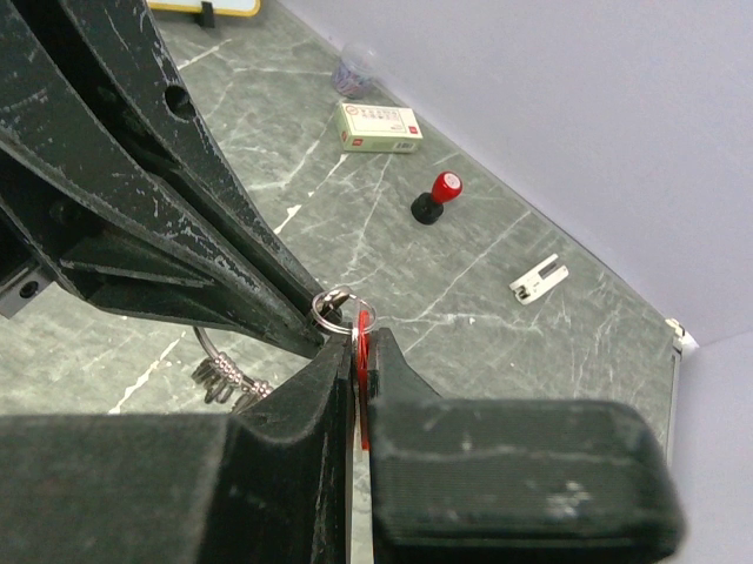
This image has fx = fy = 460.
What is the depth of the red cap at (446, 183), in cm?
57.1
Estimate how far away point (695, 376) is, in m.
0.75
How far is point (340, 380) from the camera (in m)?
0.10
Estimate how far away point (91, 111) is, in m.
0.11
